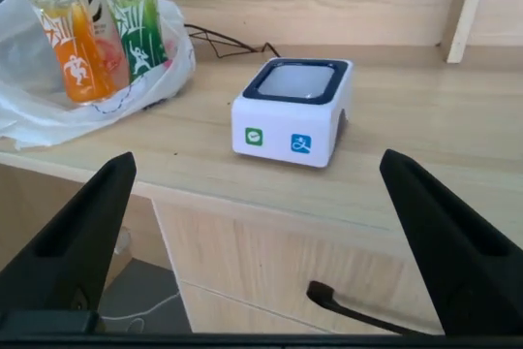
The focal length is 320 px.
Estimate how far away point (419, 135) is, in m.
0.341
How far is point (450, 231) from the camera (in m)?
0.086
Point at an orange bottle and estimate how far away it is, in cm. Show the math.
Location: (65, 18)
Opposite edges: (56, 54), (94, 40)
Apparent size = sqrt((94 - 56)^2 + (54 - 40)^2) = 40 px
Actual size ≈ 5.4 cm
Depth = focal length * actual size / apparent size = 320 * 5.4 / 40 = 43.2 cm
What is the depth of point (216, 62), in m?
0.609
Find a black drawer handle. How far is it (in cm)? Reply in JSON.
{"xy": [321, 291], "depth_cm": 30.2}
